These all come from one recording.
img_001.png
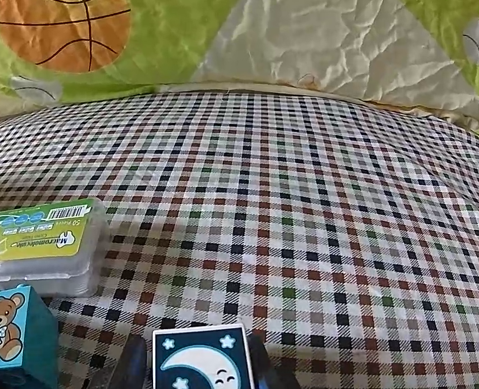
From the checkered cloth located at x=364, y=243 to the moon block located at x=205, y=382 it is 12.8 centimetres.
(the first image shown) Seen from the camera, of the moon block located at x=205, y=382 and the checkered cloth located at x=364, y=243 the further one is the checkered cloth.
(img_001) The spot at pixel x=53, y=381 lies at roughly 9.2 centimetres from the camera.
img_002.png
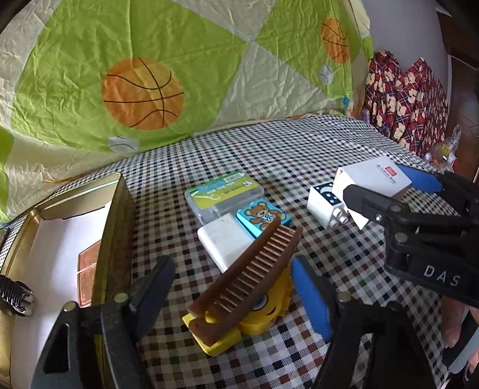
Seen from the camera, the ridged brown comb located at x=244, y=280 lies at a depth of 10.3 centimetres.
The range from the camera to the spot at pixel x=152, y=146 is 37.7 centimetres.
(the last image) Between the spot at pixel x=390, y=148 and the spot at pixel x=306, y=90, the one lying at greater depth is the spot at pixel x=306, y=90.
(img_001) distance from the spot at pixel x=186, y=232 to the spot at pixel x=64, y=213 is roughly 6.9 centimetres
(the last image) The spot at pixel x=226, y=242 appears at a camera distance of 15.1 centimetres.
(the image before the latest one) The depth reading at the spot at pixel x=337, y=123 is 29.2 centimetres.
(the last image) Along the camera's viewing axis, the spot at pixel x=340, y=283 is 13.5 centimetres out.
